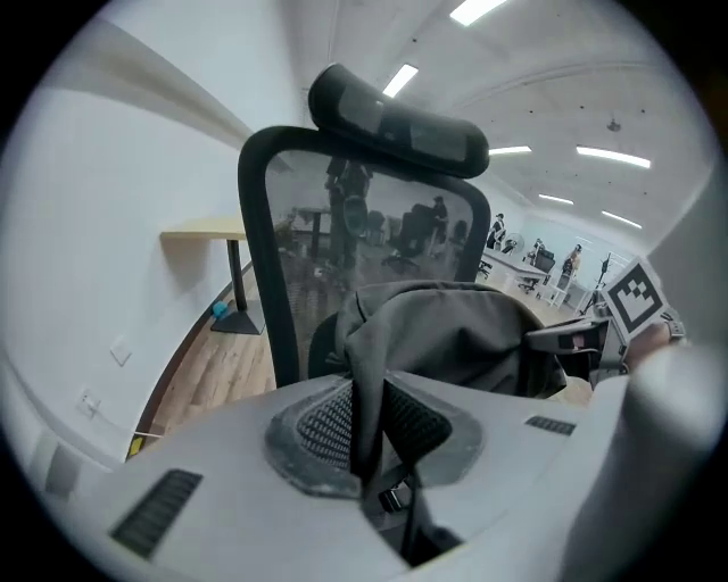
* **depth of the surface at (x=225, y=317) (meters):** 1.066
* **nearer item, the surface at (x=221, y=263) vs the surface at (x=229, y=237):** surface at (x=229, y=237)
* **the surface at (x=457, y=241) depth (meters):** 0.374
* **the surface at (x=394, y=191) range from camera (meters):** 0.299
